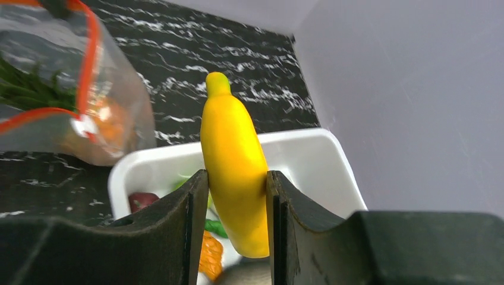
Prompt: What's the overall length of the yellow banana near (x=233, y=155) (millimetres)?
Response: Roughly 124 mm.

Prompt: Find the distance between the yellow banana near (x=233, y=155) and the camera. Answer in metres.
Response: Roughly 0.139 m.

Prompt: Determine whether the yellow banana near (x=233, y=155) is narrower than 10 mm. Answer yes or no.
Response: No.

